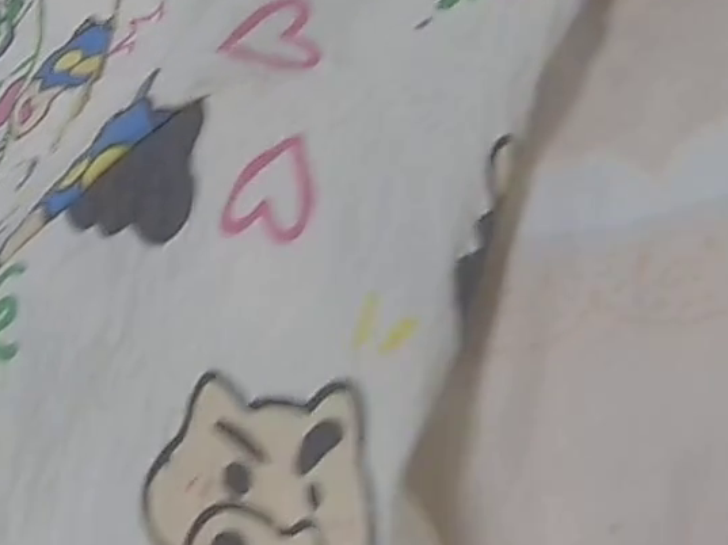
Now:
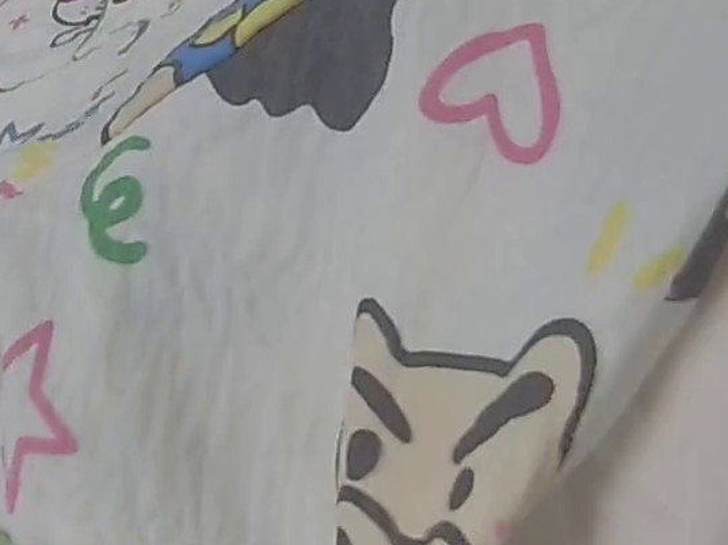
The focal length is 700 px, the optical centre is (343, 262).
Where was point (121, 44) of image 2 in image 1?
[17, 179]
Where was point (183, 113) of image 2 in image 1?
[48, 242]
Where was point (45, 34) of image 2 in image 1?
out of view
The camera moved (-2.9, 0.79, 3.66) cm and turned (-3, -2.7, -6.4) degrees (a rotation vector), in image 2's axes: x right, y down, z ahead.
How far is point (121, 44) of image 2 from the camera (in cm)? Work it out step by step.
Same point in image 1: (17, 179)
Lens distortion: too large to triangulate
Estimated depth ≈ 15.9 cm
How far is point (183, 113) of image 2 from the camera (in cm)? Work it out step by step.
Same point in image 1: (48, 242)
Lens distortion: too large to triangulate
Estimated depth ≈ 11.7 cm
